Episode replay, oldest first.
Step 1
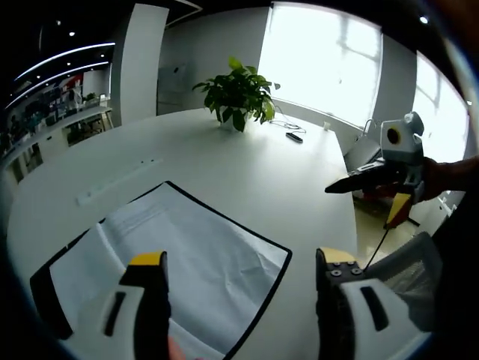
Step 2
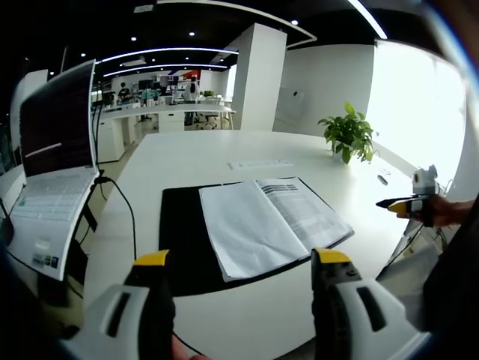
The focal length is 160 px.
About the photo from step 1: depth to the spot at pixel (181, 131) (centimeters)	68.2
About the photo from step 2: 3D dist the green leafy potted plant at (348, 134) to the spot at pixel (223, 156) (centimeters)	71.7
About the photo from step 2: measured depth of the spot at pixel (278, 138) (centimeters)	110.4
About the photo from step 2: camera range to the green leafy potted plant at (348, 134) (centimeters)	73.9
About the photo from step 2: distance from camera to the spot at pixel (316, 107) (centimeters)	266.2
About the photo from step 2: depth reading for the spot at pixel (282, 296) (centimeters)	21.6
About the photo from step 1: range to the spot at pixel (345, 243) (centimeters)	26.9
